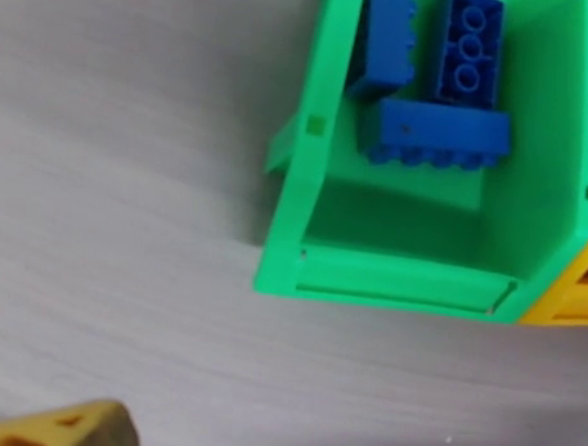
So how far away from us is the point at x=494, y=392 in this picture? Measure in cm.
Around 26 centimeters.
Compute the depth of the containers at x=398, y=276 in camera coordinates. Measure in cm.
Around 21 centimeters.
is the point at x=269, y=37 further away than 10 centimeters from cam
Yes.
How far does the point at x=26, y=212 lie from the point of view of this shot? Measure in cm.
Around 21 centimeters.
